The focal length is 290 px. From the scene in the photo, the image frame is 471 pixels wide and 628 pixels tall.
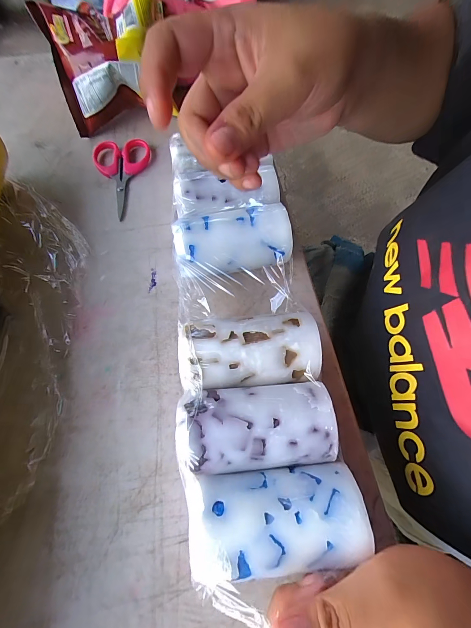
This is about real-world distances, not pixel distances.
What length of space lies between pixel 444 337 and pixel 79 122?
1.412ft

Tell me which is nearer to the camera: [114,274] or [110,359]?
[110,359]

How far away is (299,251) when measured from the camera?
293mm

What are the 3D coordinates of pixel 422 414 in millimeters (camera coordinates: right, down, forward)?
(139, 75, 215)

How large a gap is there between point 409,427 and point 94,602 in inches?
9.32

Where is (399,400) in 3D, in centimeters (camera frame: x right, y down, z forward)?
(13.2, 7.0, 23.4)

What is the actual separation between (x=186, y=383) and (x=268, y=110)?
0.529 feet

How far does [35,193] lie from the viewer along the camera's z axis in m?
0.308

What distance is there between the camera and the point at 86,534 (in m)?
0.189

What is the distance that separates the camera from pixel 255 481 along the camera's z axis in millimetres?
167

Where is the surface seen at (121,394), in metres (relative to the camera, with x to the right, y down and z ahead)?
(-0.087, 0.062, 0.227)

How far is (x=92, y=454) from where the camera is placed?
21.0 centimetres

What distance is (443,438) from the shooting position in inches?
7.86

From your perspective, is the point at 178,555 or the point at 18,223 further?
the point at 18,223

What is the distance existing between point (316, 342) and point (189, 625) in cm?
18.2

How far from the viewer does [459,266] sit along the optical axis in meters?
0.195

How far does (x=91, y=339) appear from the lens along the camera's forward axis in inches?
9.67

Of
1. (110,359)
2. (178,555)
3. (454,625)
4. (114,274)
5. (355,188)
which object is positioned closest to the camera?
(454,625)

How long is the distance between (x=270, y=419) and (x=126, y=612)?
0.462ft

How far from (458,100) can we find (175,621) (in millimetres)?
411

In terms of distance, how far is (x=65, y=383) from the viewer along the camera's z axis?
229 millimetres

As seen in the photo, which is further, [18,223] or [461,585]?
[18,223]

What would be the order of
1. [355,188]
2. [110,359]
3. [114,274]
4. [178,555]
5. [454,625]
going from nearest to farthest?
1. [454,625]
2. [178,555]
3. [110,359]
4. [114,274]
5. [355,188]
